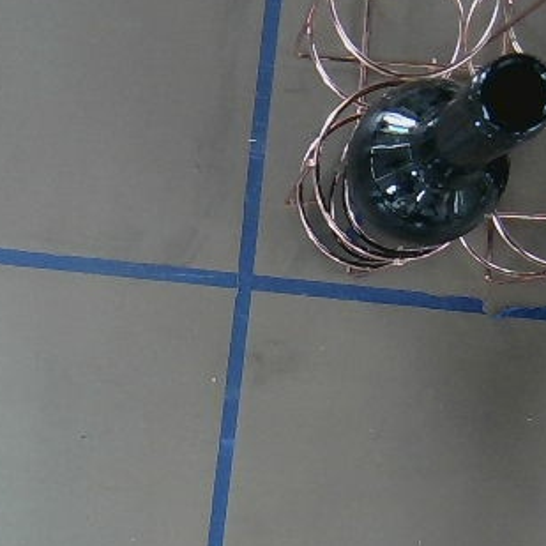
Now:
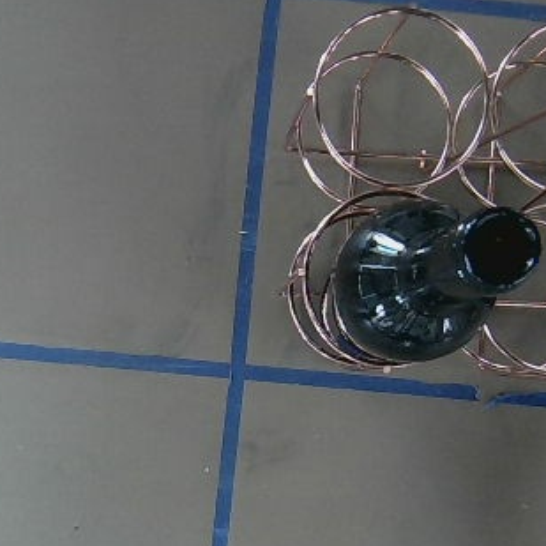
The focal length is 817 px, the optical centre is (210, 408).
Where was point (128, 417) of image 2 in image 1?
[135, 326]
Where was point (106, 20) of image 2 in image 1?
out of view
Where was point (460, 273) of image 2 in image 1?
[477, 124]
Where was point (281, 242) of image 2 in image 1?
[291, 151]
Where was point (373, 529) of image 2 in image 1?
[378, 441]
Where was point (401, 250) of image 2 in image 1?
[413, 126]
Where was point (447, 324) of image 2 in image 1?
[459, 200]
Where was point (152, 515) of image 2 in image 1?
[159, 424]
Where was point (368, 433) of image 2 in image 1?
[374, 345]
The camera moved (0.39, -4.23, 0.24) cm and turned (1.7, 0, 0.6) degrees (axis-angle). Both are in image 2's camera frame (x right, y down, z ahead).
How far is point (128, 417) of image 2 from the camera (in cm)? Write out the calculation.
Match in image 1: (135, 326)
Lens distortion: small
Without the rotation = (135, 326) rotated by (-1.7, 0, -0.6) degrees = (134, 351)
Disparity in y = 351 − 417 = -66 px
Pixels from centre = 351 − 408 = -57 px
Depth = (focal length × move down − pixels from centre × move ahead) ÷ disparity = (817 × (-4.23) − (-57) × 0.24) ÷ (-66) = (-3455.91 − (-13.68)) ÷ (-66) = -3442.23 ÷ (-66) = 52.2 cm
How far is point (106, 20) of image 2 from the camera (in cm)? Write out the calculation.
Match in image 1: out of view, so can't triangulate
Estimated depth ≈ 50.2 cm
